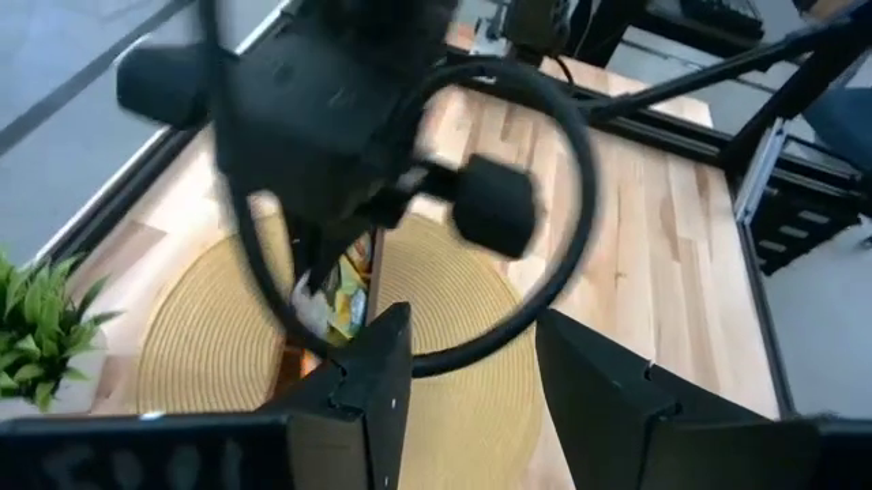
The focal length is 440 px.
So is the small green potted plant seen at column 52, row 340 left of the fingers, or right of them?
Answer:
I'd say left.
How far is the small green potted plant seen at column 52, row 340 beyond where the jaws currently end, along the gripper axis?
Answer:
Around 14.6 centimeters forward.
